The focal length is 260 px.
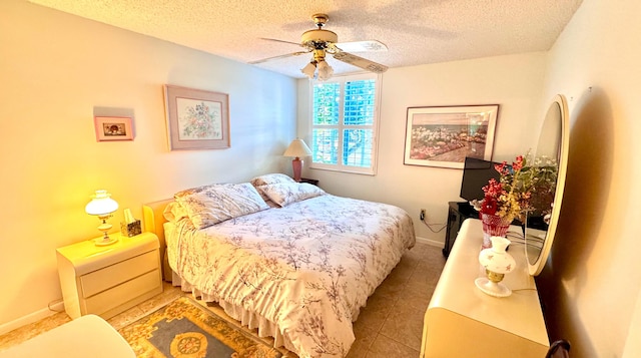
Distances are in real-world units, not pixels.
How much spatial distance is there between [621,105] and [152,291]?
3217mm

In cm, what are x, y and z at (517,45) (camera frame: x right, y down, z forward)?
(190, -129, 253)

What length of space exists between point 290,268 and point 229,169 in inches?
82.6

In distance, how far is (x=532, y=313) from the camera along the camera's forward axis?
1054mm

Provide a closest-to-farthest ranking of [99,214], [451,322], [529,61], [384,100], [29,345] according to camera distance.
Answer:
[451,322] → [29,345] → [99,214] → [529,61] → [384,100]

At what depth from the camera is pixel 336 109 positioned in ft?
13.3

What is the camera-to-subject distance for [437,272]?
286 cm

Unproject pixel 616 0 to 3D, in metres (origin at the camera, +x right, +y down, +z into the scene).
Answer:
(1.30, -0.78, 1.15)

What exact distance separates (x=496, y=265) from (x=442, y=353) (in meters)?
0.44

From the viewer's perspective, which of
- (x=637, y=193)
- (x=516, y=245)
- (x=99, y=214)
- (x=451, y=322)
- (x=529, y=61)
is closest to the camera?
(x=637, y=193)

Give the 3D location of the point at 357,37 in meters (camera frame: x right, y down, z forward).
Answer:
(0.33, -1.29, 2.39)

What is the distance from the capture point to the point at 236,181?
3557 millimetres

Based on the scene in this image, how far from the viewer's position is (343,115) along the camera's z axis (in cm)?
397

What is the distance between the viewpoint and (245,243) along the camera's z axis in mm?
2062

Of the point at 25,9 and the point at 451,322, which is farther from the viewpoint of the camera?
the point at 25,9

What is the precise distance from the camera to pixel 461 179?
3.23 meters

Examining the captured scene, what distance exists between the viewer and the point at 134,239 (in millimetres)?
2309

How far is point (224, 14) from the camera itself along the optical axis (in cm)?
196

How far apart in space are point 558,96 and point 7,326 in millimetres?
3835

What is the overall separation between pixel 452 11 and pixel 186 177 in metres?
2.94

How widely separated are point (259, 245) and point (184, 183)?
1505mm

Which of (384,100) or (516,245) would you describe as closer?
(516,245)

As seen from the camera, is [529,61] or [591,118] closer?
[591,118]
